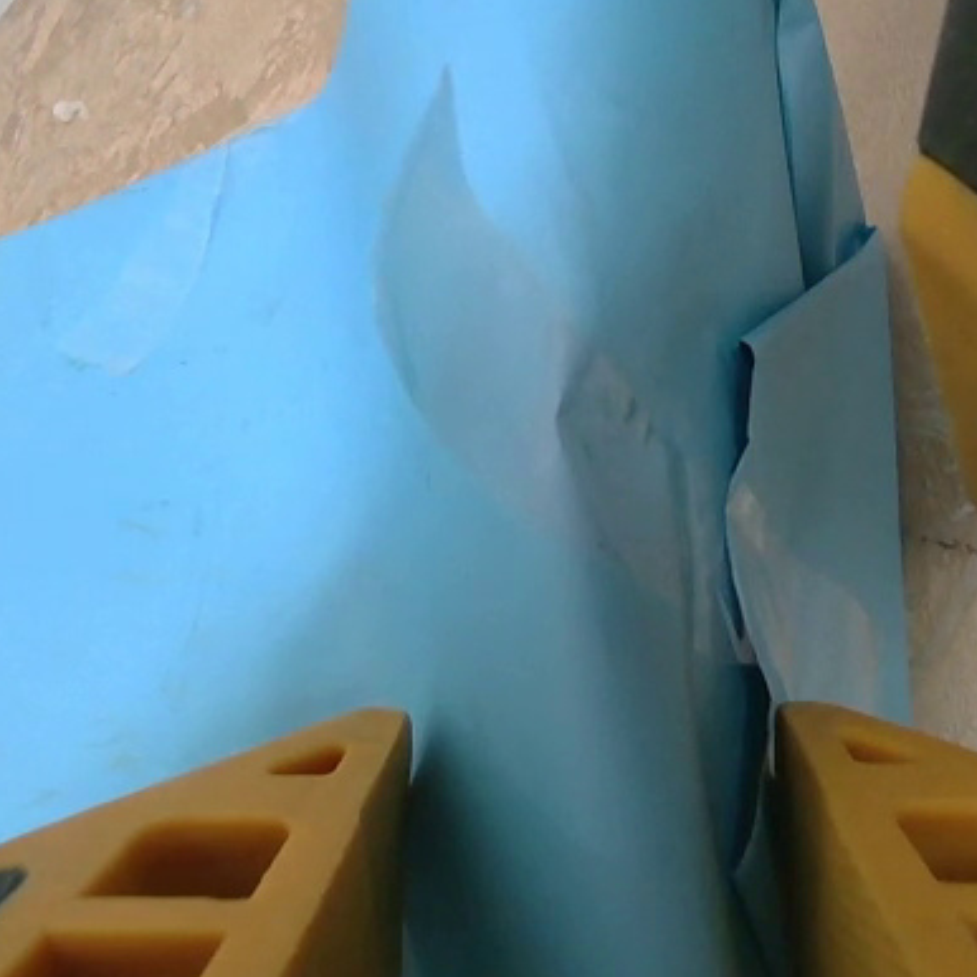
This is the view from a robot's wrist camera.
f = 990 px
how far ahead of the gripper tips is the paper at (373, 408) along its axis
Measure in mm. About 28 millimeters
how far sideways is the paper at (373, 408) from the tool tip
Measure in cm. 2.4 centimeters to the left
